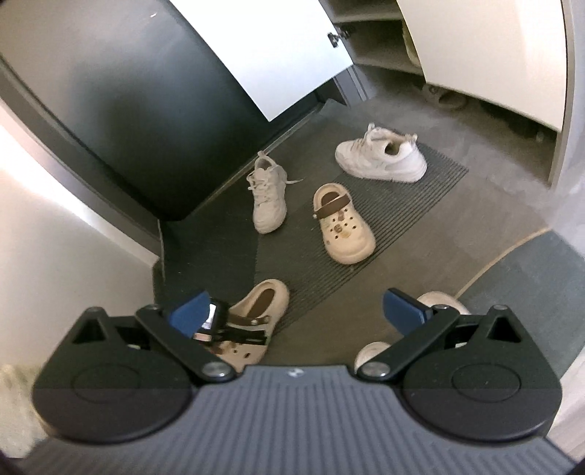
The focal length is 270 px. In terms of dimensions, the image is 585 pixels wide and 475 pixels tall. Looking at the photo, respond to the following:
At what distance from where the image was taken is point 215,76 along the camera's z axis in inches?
35.15

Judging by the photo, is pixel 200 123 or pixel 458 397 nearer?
pixel 458 397

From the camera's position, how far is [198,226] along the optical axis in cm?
108.9

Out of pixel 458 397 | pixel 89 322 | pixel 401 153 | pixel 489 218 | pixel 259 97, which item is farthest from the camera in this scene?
pixel 259 97

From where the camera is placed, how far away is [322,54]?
80.2cm

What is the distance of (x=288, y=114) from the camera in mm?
1096

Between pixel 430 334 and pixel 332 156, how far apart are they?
0.868 metres

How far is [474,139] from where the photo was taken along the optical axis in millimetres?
629

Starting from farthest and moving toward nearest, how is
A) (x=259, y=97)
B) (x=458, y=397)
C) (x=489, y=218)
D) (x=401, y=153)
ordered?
(x=259, y=97) → (x=401, y=153) → (x=489, y=218) → (x=458, y=397)

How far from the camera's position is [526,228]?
0.439 m

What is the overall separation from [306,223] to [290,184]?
19.7 cm

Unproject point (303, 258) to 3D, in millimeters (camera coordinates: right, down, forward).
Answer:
(16, 76, 721)

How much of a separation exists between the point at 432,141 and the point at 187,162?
91.7 centimetres

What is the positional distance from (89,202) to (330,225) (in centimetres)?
81.2

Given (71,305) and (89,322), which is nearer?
(89,322)

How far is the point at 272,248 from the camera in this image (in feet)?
2.624

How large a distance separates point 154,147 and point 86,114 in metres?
0.334

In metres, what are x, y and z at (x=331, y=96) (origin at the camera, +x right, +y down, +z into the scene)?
(0.139, -0.547, 1.025)

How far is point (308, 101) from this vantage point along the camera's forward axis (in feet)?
3.579

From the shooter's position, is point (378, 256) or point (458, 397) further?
point (378, 256)

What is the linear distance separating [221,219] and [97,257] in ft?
1.630

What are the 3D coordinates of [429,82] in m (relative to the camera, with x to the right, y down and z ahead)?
(0.345, -0.387, 0.581)

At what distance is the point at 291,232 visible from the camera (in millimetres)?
799
